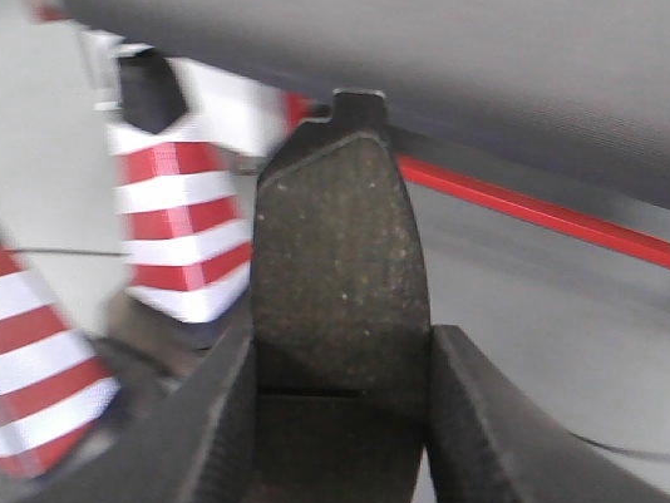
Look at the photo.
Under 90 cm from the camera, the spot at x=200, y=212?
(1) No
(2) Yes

1

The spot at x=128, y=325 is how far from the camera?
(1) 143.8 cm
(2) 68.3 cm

1

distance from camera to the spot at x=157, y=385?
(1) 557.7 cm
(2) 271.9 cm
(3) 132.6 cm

3

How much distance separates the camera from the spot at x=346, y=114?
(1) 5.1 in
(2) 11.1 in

1

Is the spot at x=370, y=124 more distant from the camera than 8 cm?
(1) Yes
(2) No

1

